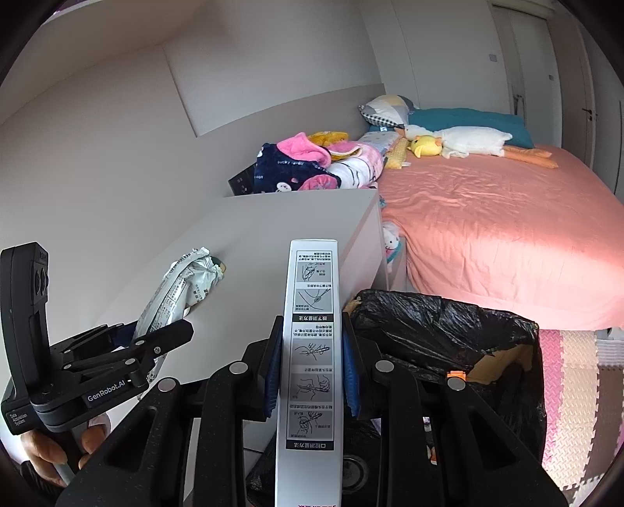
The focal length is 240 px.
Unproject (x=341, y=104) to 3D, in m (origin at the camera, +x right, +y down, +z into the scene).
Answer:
(0.188, -1.037, 1.319)

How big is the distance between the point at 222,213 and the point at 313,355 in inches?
23.38

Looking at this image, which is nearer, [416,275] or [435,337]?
[435,337]

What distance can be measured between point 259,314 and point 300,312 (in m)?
0.203

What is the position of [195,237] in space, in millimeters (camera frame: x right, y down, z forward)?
(-294, -63, 548)

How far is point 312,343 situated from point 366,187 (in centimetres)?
91.9

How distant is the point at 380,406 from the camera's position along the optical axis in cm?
6.4

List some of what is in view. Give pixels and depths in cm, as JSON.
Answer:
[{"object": "bin", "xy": [447, 338], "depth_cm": 33.2}, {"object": "long white box", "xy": [312, 350], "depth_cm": 9.7}, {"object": "wrapper", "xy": [176, 289], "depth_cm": 16.3}]

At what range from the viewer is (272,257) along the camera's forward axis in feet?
1.253

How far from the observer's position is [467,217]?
75.7 cm

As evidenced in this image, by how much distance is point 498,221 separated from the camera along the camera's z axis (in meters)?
0.687

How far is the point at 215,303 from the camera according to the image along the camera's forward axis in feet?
1.100

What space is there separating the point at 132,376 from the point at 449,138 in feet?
5.531

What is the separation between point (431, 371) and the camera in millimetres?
406

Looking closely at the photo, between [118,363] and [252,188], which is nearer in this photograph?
[118,363]

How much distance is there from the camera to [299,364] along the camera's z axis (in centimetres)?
9.4

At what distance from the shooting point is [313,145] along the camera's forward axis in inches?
25.92

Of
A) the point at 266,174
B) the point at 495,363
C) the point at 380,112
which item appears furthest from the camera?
the point at 380,112
